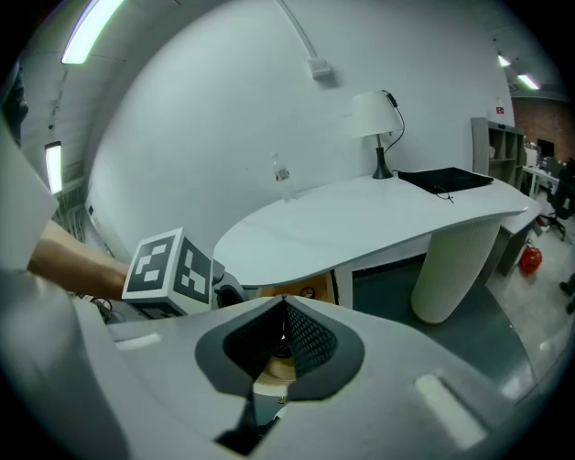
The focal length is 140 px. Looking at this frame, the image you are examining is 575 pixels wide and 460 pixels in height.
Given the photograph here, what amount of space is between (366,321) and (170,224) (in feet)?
4.436

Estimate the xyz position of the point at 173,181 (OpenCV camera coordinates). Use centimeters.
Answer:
(-78.7, -33.3, 76.5)

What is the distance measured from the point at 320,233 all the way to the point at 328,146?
0.501m

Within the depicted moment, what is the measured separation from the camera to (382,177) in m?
0.516

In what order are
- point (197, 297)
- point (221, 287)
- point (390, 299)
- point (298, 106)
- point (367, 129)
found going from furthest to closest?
1. point (390, 299)
2. point (298, 106)
3. point (367, 129)
4. point (221, 287)
5. point (197, 297)

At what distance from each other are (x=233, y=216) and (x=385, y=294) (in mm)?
1127

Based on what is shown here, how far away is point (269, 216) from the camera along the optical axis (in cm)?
55.6

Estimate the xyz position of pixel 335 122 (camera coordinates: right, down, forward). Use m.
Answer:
(0.227, -0.504, 0.534)

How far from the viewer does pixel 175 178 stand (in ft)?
2.470

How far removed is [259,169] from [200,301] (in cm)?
70.3

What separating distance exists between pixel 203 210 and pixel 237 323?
3.161 ft

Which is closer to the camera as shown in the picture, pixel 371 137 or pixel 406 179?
pixel 406 179

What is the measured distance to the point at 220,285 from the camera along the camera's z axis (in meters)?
0.190

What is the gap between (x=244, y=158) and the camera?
2.190ft

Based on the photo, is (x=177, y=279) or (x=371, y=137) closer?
(x=177, y=279)

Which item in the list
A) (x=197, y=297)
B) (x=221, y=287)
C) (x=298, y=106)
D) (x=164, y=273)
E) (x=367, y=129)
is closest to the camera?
(x=164, y=273)

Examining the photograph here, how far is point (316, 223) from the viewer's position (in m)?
0.382

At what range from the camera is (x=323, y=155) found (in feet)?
2.024

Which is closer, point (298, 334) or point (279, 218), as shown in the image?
point (298, 334)

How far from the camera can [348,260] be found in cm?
22.9

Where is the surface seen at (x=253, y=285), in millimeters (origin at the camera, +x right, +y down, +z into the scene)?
(-66, 108, 254)

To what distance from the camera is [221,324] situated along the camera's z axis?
63mm

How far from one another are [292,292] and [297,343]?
393 millimetres
